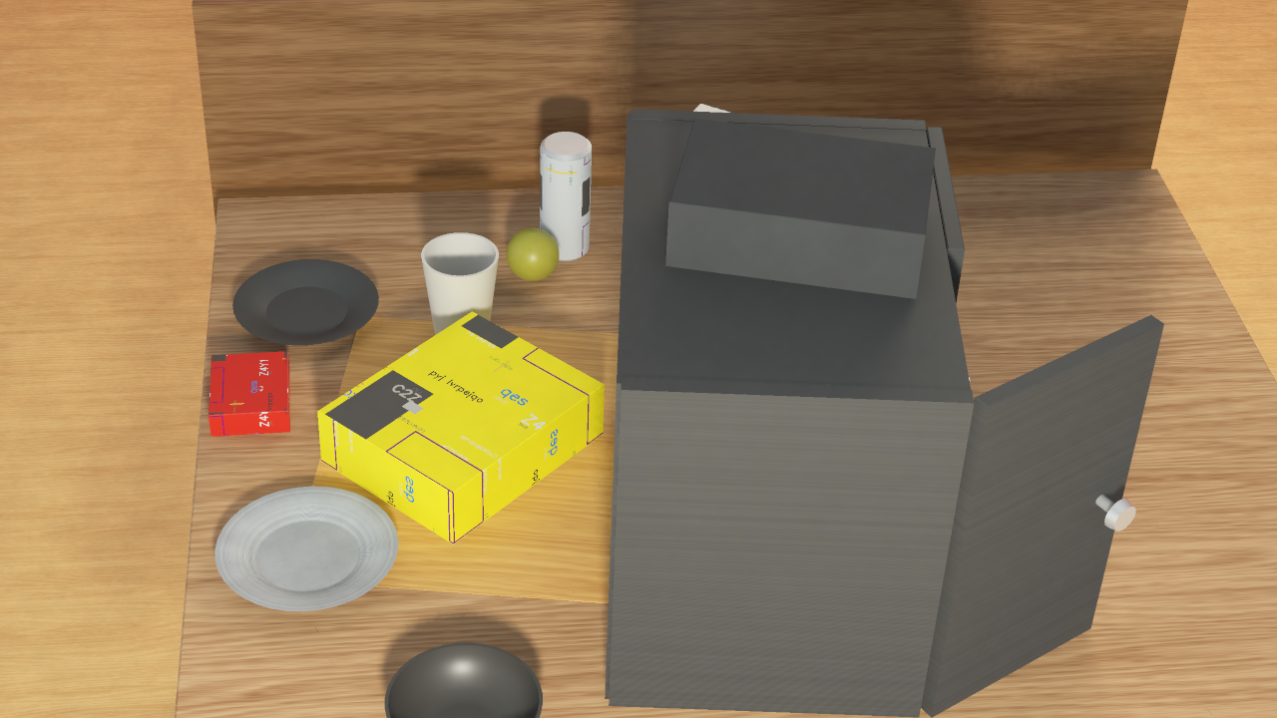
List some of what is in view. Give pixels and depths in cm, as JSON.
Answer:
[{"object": "plate", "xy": [306, 548], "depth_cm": 184.1}, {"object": "box", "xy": [801, 207], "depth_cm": 159.1}]

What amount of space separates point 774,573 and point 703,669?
12.1 centimetres

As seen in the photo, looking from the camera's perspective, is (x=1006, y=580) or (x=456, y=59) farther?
(x=456, y=59)

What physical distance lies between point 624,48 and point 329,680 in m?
0.85

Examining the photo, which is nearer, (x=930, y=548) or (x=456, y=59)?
(x=930, y=548)

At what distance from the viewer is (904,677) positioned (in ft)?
5.53

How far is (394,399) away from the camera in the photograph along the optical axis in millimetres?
1917

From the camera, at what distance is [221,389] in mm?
1977

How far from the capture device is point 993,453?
1.54m

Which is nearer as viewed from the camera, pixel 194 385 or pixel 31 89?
pixel 194 385

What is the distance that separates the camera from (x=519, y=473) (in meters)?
1.89

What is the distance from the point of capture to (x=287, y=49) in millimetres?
2220

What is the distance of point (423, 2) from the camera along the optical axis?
2204mm

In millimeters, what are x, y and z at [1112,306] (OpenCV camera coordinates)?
(498, -55, 2178)

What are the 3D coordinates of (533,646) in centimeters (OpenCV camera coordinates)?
(-8.9, 24.4, 176.3)

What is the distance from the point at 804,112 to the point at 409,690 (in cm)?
92.9

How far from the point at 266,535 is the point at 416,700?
0.818 ft

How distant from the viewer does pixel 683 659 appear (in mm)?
1677
